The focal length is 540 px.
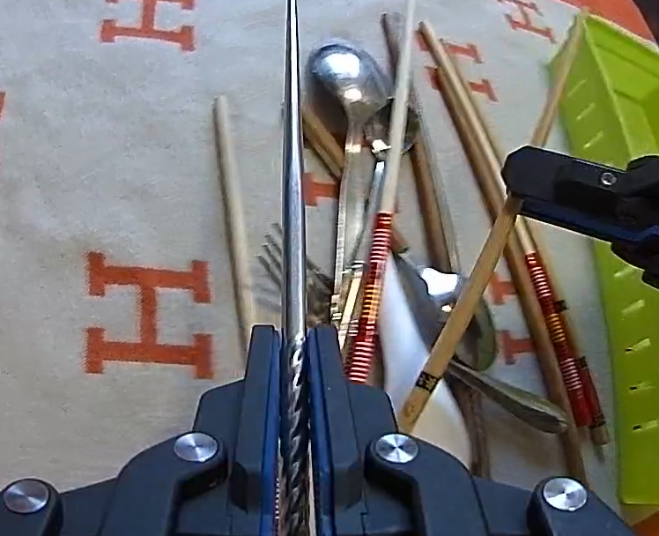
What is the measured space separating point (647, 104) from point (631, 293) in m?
0.198

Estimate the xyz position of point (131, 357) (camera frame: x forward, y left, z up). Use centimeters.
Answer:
(18.1, 6.9, -3.3)

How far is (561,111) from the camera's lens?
0.316 m

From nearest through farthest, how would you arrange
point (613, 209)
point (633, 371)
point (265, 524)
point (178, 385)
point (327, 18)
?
1. point (265, 524)
2. point (613, 209)
3. point (178, 385)
4. point (633, 371)
5. point (327, 18)

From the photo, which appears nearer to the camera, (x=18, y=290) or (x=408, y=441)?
(x=408, y=441)

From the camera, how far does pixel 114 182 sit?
0.655 ft

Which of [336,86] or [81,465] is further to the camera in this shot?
[336,86]

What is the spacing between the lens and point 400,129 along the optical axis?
24.3cm

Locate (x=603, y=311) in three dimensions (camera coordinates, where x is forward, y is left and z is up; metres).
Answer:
(0.271, -0.150, -0.027)

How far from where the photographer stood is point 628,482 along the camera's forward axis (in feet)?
0.755

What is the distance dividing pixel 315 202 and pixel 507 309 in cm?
10.4

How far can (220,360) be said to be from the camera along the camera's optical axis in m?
0.192

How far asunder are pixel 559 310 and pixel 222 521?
221 millimetres

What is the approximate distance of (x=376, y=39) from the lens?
0.280 metres

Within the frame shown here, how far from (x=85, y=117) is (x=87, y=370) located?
10.5 cm

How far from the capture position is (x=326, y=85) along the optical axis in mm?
243

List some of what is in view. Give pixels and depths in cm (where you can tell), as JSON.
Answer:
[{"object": "fork", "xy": [277, 262]}, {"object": "green plastic tray", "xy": [630, 103], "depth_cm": 35.9}, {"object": "metal chopstick", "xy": [292, 138]}]

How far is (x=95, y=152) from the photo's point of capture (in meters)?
0.201
